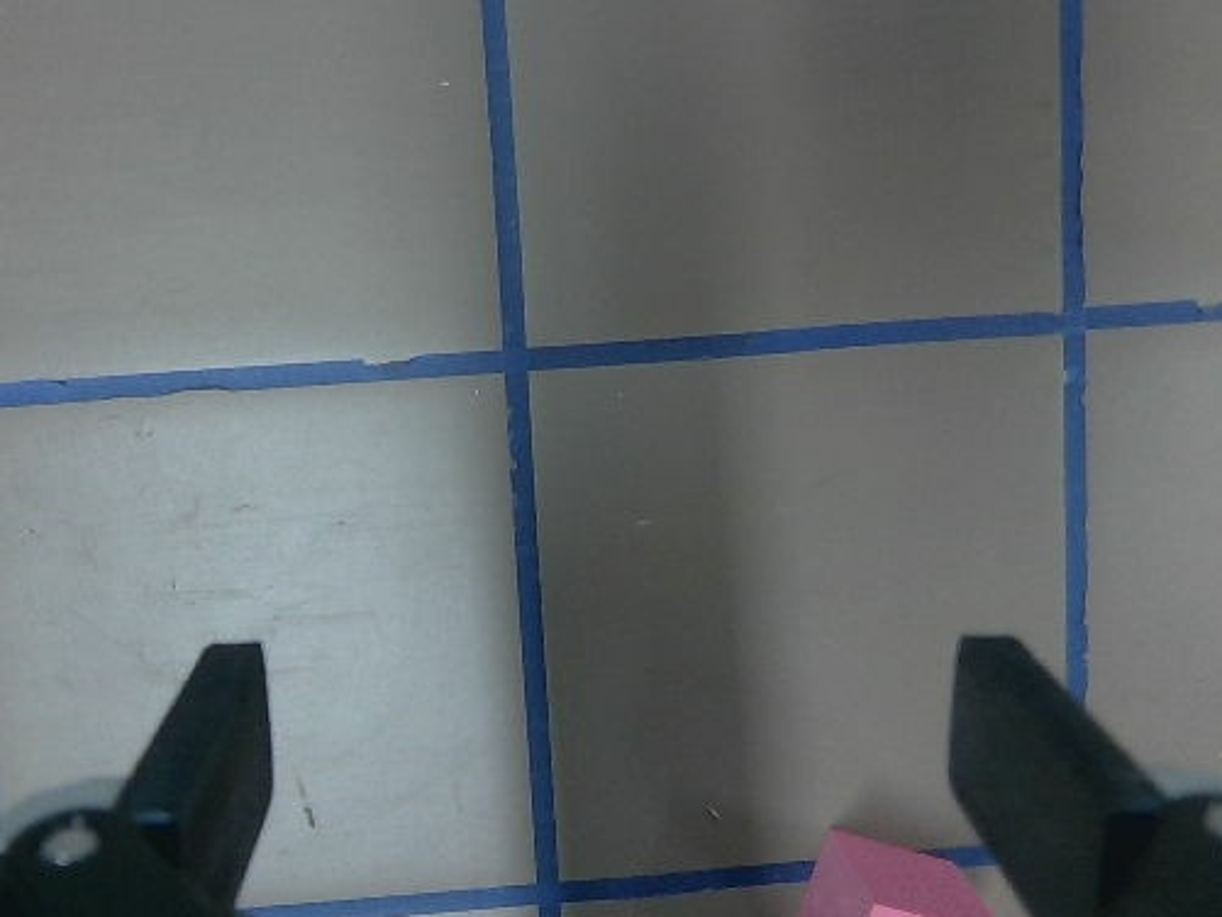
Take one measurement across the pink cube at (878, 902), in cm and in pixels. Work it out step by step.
True span ≈ 7.4 cm
Edge pixels: (803, 902), (981, 902)
Span in pixels = 981 - 803 = 178 px
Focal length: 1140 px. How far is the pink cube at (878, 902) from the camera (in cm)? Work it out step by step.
Depth = focal length · true span / span in pixels = 1140 · 7.4 / 178 = 47.4 cm
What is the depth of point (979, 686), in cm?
13.5
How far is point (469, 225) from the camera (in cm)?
47.0
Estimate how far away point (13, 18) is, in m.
0.454
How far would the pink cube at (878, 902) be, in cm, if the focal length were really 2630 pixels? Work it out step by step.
Depth = focal length · true span / span in pixels = 2630 · 7.4 / 178 = 109.3 cm
